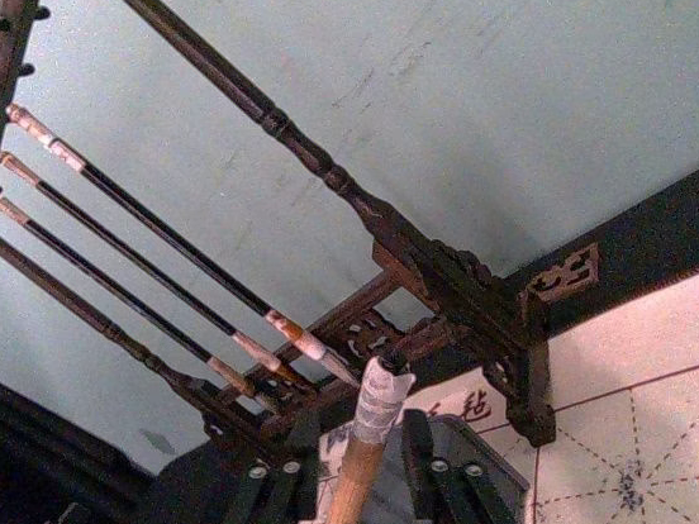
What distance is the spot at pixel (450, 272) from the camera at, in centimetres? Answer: 26.3 centimetres
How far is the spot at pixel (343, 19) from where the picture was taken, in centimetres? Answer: 30.8 centimetres
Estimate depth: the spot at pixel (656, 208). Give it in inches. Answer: 12.0 inches
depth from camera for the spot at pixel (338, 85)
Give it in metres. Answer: 0.336 metres
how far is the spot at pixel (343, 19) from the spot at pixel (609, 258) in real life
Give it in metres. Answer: 0.219 metres
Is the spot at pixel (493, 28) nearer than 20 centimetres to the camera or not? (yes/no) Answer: no
